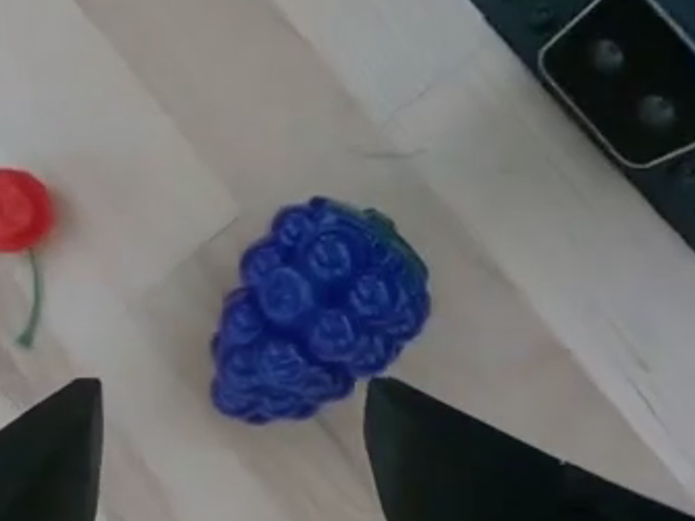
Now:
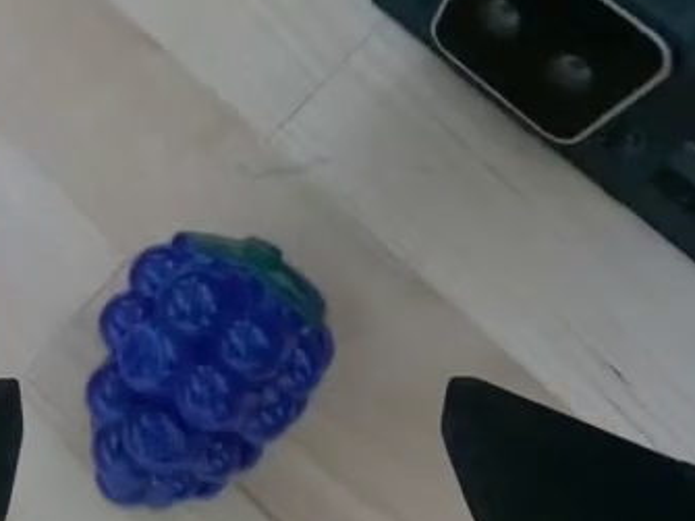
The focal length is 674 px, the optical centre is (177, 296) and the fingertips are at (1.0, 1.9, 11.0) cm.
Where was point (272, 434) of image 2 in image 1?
[370, 372]
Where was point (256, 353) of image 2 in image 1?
[376, 304]
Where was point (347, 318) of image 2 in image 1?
[437, 286]
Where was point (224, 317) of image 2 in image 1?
[355, 271]
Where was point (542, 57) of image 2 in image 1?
[635, 94]
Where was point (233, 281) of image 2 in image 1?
[363, 242]
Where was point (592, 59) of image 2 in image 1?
[680, 104]
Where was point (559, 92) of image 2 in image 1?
[641, 125]
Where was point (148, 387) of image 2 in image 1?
[284, 319]
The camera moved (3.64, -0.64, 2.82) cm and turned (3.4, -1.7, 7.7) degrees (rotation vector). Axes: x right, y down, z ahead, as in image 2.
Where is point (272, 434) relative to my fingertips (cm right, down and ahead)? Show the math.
Match in image 1: (370, 372)
Lens distortion: small
With the camera's turn undone = (370, 372) rotated by (-3.4, 1.7, -7.7) degrees = (405, 385)
Parallax in x = 405 - 272 = 133 px
Pixels from centre = 405 - 177 = 228 px
Depth = (focal length · move right - pixels from centre · move ahead) / parallax = (674 · 3.64 - 228 · 2.82) / 133 = (2453.36 - 642.96) / 133 = 1810.4 / 133 = 13.6 cm
Right of the camera = (x - centre x) · depth / focal length = (272 - 177) · 13.6 / 674 = 1.9 cm
Down from the camera = (y - centre y) · depth / focal length = (434 - 296) · 13.6 / 674 = 2.8 cm
Offset = (right, down, depth) - fingertips = (1.9, 2.8, 13.6) - (1.0, 1.9, 11.0) = (0.9, 0.9, 2.6) cm
If I closed now, would that point be between the fingertips? no
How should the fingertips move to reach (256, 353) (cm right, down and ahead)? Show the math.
Match in image 1: (376, 304)
Lens distortion: small
With the camera's turn undone = (376, 304) rotated by (-3.4, 1.7, -7.7) degrees = (400, 316)
Parallax in x = 400 - 256 = 144 px
Pixels from centre = 400 - 177 = 223 px
Depth = (focal length · move right - pixels from centre · move ahead) / parallax = (674 · 3.64 - 223 · 2.82) / 144 = (2453.36 - 628.86) / 144 = 1824.5 / 144 = 12.7 cm
Right of the camera = (x - centre x) · depth / focal length = (256 - 177) · 12.7 / 674 = 1.5 cm
Down from the camera = (y - centre y) · depth / focal length = (353 - 296) · 12.7 / 674 = 1.1 cm
Offset = (right, down, depth) - fingertips = (1.5, 1.1, 12.7) - (1.0, 1.9, 11.0) = (0.5, -0.8, 1.7) cm
If I closed now, would that point be between the fingertips? no
